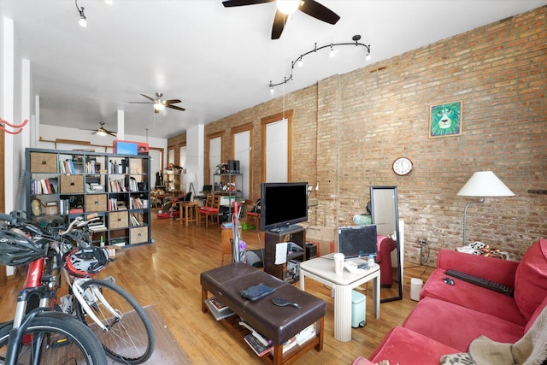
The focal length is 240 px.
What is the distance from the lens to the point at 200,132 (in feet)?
28.5

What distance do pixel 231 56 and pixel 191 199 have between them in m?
5.64

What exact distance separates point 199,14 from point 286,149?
333 cm

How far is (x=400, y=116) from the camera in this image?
12.4 ft

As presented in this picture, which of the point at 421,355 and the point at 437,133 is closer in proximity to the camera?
the point at 421,355

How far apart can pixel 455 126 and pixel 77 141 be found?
1170 centimetres

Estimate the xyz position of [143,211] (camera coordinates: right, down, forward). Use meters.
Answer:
(-2.72, 0.61, 4.91)

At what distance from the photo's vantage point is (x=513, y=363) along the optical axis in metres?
1.11

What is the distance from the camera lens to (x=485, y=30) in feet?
10.0

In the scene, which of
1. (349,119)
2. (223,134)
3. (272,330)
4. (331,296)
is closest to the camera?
(272,330)

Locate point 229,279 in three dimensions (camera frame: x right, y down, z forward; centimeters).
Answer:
(-39, 86, 210)

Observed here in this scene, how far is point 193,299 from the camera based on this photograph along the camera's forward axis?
2588mm

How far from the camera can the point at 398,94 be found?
379cm

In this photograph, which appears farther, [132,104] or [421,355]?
[132,104]

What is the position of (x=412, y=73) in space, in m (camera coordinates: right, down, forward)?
(2.15, -1.69, 3.64)

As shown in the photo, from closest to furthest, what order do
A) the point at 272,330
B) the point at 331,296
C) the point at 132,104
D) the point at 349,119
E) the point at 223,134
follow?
the point at 272,330, the point at 331,296, the point at 349,119, the point at 132,104, the point at 223,134

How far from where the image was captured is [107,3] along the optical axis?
264 cm

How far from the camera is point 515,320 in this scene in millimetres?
1534

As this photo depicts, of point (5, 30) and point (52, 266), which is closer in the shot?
point (52, 266)

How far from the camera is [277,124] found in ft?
19.7

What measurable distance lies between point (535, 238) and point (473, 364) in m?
2.70

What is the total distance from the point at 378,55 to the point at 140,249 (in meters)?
5.42

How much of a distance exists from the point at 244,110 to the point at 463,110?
5289mm
